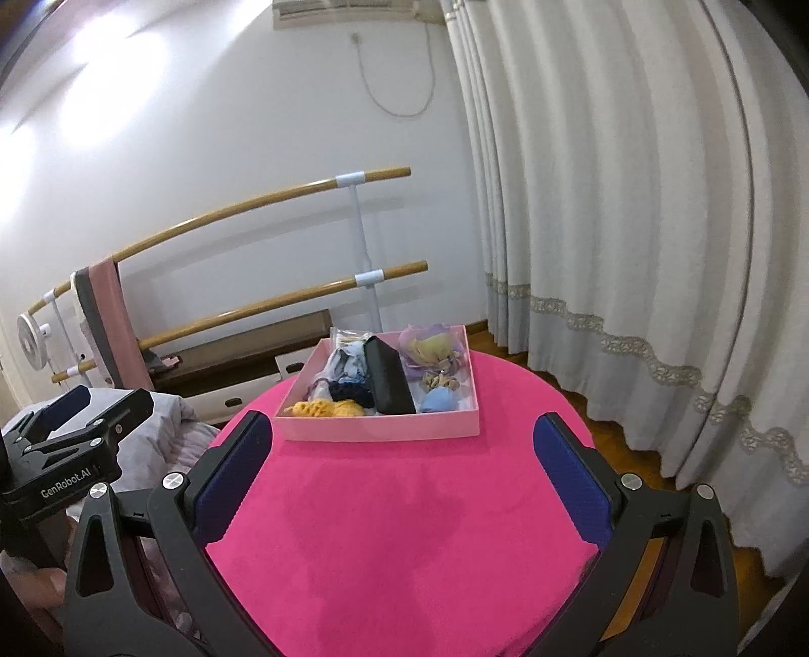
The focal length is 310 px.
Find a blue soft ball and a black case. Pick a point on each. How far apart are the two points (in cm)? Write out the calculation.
Blue soft ball: at (439, 400), depth ≈ 40.3 cm
Black case: at (389, 382), depth ≈ 42.4 cm
Offset in the image plane ≈ 7.1 cm
Depth offset = 42.4 − 40.3 = 2.1 cm
Total distance = √(offset in the image plane² + depth offset²) = √(7.1² + 2.1²) = 7.4 cm
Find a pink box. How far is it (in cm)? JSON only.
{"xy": [461, 423], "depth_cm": 36.9}
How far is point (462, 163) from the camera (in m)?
1.75
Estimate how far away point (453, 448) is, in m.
0.37
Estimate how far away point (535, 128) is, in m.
1.08
